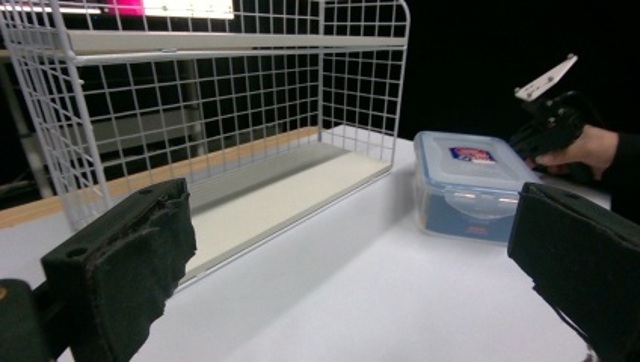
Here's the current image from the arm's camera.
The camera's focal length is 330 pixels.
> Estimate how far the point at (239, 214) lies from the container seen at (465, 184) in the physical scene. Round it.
10 in
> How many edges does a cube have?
Twelve edges
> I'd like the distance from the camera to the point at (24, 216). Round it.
15 in
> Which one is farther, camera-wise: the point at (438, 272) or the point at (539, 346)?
the point at (438, 272)
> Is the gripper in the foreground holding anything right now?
No, its fingers are open with nothing held between them.
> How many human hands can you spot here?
There is one hand visible.
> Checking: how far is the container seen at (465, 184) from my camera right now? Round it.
13 in
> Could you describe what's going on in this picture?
A white wire rack with pale shelves stands on a white tabletop, beside a clear plastic box with a bluish lid. Dark gripper fingers reach in from both sides, and a person's hand holds a black device at the right. The background is mostly dark.
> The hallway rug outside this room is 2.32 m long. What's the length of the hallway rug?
2.32 m
